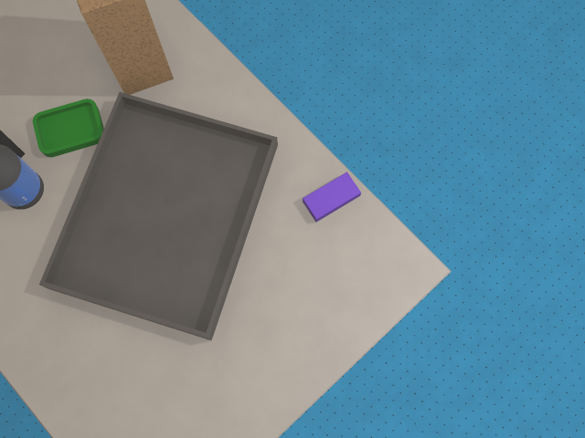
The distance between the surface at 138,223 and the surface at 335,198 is 10.9 inches.
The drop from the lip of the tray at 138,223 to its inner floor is 1.0 inches.
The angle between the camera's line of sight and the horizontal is 74°.
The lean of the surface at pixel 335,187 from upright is 90°.
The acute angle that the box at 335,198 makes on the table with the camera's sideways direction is 32°.
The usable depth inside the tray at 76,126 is 0.4 inches.
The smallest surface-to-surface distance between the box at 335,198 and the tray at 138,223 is 2.3 inches.
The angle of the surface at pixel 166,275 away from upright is 90°.
